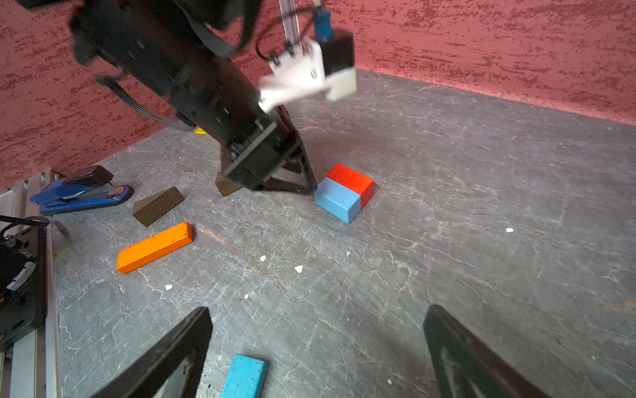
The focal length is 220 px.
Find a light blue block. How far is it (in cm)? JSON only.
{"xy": [334, 196], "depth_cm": 28.3}
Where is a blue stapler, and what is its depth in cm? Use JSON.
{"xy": [82, 191], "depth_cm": 36.9}
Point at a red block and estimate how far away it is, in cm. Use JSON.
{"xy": [347, 177], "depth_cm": 30.0}
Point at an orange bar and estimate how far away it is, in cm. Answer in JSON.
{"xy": [144, 252], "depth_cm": 28.9}
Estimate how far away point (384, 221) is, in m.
0.28
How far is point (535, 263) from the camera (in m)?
0.23
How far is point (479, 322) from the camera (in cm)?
20.0
